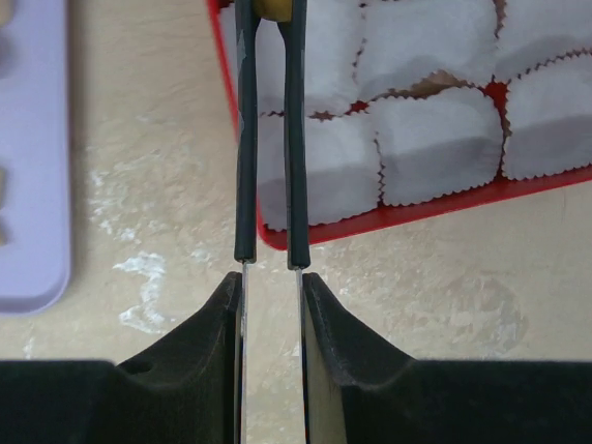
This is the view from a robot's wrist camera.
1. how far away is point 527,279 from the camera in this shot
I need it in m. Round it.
Roughly 0.34 meters.
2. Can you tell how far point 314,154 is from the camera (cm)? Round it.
Depth: 29 centimeters.
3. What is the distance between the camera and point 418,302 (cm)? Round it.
Depth: 33 centimeters.
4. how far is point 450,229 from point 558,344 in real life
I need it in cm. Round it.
The distance is about 14 centimeters.
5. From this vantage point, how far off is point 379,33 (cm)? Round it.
The camera is 27 centimeters from point 379,33.
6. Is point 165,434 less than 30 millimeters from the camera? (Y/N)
N
